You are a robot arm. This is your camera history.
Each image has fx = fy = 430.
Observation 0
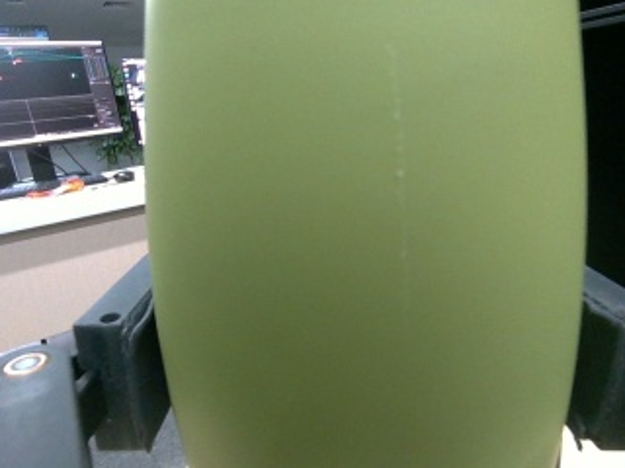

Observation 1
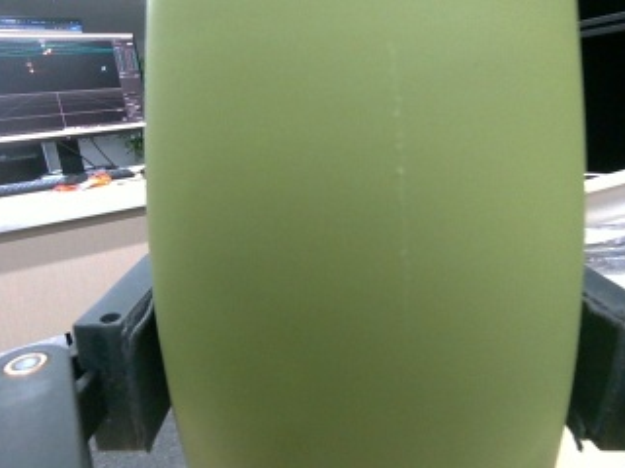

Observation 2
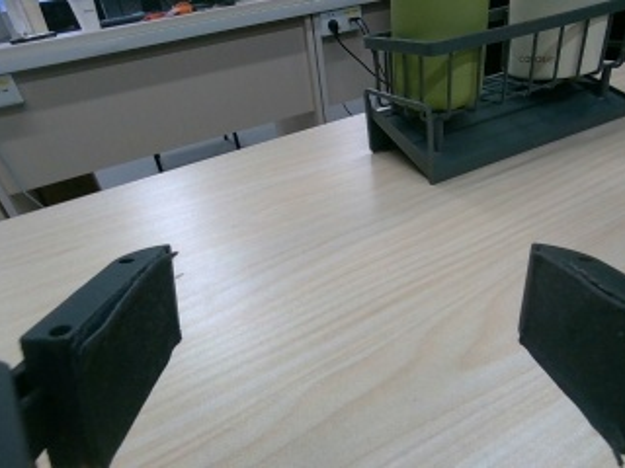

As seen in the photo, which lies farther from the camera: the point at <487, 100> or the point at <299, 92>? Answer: point at <299, 92>
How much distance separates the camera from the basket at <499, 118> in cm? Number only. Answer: 37.1
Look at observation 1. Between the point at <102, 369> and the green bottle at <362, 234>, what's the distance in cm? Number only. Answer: 5.0
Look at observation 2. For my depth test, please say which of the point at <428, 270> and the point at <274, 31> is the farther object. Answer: point at <274, 31>
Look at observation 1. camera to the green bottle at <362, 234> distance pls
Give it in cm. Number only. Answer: 5.4
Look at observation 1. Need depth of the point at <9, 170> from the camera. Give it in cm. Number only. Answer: 341.5
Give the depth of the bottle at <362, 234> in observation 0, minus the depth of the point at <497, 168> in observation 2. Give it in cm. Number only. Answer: -28.7
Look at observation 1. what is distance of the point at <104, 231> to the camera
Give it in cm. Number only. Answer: 129.8
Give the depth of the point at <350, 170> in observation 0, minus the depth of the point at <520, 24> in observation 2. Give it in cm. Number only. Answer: -25.4
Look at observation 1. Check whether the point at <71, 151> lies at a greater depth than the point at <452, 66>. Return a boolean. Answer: True
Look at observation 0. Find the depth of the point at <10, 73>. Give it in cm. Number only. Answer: 143.6
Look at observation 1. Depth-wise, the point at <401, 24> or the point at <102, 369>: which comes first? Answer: point at <401, 24>
